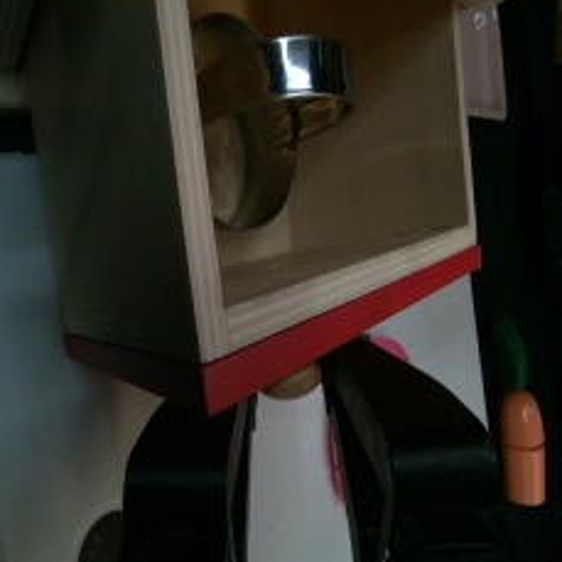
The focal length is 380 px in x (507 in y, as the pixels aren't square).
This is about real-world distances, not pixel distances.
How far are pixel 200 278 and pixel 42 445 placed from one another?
0.365 feet

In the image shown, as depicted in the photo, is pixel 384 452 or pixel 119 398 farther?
pixel 119 398

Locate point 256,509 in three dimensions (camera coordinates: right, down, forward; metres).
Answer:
(-0.012, 0.086, 0.189)

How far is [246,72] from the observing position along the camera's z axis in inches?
5.18

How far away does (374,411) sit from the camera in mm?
85

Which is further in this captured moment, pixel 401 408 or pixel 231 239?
pixel 231 239

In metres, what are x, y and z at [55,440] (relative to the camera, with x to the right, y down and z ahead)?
(-0.085, 0.045, 0.140)

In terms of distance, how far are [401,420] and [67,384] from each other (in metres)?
0.125

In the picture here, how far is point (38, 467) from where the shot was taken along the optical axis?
13.6 cm

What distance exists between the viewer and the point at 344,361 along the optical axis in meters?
0.108

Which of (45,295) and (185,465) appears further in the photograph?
(45,295)

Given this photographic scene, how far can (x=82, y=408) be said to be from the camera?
5.76 inches

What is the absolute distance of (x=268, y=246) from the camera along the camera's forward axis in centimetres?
18.9

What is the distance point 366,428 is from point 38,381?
0.123 meters

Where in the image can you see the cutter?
(298, 74)

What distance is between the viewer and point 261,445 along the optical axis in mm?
193

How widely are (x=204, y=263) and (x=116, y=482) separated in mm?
117

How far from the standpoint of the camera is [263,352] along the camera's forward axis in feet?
0.260
